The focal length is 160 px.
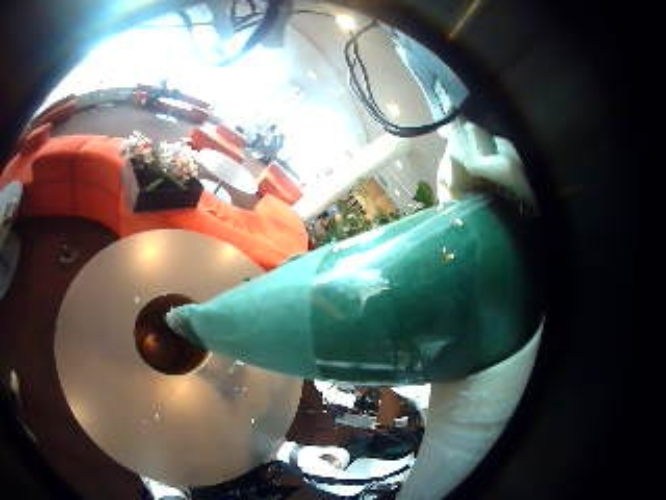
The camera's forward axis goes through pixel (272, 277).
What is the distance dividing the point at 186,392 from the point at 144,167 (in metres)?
0.996

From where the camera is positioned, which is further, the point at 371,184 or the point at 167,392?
the point at 371,184

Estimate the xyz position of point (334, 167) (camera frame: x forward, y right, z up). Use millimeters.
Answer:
(3914, 1940, 3356)

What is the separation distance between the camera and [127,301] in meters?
0.328

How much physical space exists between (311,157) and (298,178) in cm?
79.2

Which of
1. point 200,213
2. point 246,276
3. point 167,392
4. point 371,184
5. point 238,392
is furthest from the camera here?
point 371,184

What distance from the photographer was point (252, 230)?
62.09 inches

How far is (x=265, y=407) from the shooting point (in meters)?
0.449

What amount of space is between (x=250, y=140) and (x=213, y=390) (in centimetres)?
572.1

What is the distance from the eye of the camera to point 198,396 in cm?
34.1

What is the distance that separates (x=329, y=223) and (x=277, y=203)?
210.6cm

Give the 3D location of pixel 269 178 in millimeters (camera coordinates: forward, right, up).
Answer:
(3179, -19, 2274)

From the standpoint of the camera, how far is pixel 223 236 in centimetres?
88.2

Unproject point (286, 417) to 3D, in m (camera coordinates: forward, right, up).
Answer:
(0.473, 0.062, -0.546)

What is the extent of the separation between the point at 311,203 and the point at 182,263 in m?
3.191

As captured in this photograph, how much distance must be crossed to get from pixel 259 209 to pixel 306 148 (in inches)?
137.48

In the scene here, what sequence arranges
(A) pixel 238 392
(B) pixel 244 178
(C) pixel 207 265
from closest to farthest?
1. (A) pixel 238 392
2. (C) pixel 207 265
3. (B) pixel 244 178

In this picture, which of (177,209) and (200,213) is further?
(200,213)

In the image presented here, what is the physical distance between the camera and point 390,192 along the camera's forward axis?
419.8 cm

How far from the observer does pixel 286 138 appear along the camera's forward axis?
3.784 m

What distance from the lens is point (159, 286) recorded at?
0.412m

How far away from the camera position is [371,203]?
4.911 m

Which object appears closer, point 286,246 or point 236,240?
point 236,240
